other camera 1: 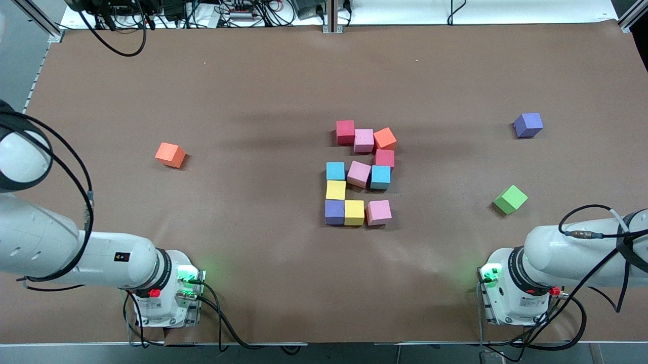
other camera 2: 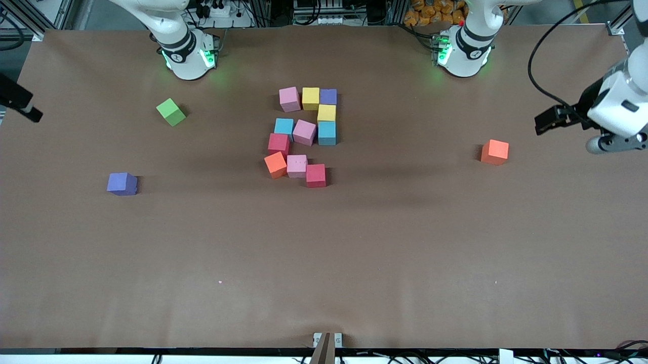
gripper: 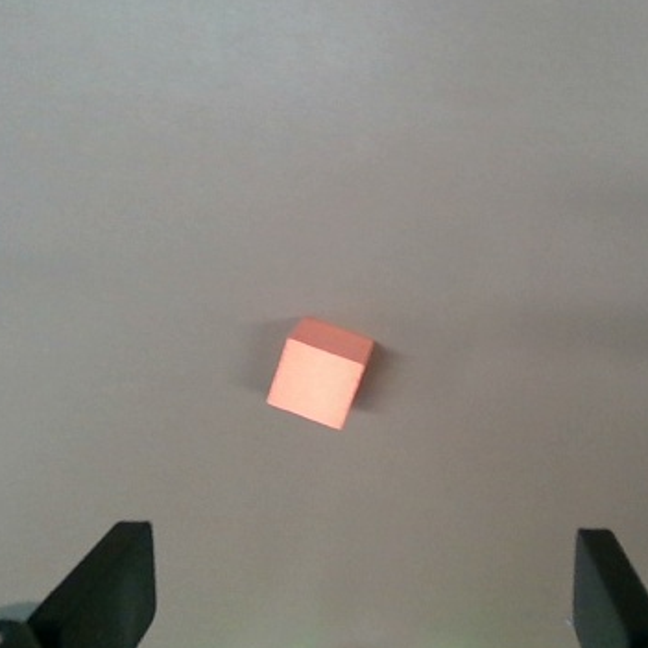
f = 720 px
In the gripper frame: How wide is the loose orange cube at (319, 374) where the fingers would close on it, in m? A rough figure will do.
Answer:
Approx. 0.07 metres.
